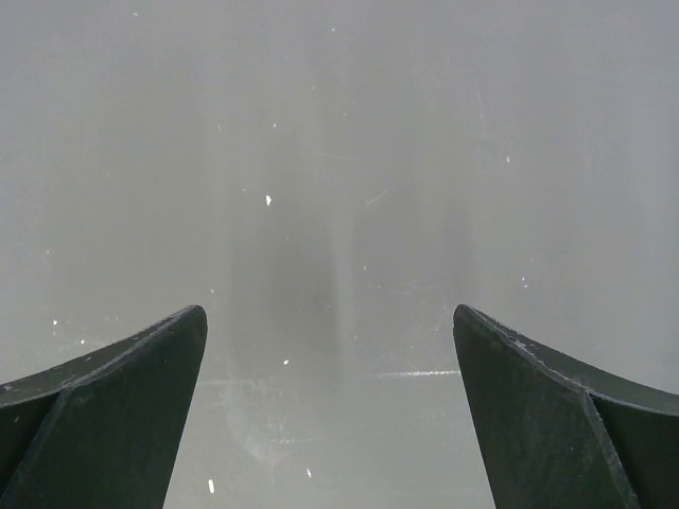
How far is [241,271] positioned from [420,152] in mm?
146

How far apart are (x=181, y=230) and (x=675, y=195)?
34.6cm

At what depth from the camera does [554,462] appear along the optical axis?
8.2 centimetres

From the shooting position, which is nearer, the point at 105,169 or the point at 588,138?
the point at 105,169

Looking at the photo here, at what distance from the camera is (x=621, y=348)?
11.18 inches

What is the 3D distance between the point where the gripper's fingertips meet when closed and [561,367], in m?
0.079

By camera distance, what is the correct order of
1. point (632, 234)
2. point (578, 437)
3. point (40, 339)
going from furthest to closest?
point (632, 234), point (40, 339), point (578, 437)

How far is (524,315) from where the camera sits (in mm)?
282

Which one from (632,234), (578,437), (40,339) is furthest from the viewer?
(632,234)

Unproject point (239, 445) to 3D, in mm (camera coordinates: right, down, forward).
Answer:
(-64, 120, 263)

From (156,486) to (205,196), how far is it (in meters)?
0.199

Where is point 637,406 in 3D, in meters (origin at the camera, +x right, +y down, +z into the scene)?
(0.047, 0.024, 0.066)

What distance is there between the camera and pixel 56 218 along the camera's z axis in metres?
0.267

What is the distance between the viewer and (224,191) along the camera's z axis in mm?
276

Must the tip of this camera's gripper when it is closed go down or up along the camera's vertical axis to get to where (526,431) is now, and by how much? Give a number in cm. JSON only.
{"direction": "down", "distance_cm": 1.9}

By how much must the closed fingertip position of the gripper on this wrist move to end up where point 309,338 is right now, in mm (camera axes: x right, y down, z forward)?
(-16, 33, 123)

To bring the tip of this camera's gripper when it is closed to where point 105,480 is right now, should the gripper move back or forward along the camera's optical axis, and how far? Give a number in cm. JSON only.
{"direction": "back", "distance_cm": 6.6}

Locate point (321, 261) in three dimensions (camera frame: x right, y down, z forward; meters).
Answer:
(-0.012, 0.002, 0.276)

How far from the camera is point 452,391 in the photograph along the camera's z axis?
0.275 m

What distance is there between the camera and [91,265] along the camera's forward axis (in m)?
0.266

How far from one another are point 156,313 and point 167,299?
1.1 cm

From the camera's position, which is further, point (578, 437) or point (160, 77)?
point (160, 77)

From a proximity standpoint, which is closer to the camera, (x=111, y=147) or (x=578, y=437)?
(x=578, y=437)

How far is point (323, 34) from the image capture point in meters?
0.289

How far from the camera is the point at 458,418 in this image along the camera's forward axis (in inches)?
10.77

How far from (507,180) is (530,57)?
9.4cm

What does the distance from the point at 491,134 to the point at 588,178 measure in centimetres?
7.6
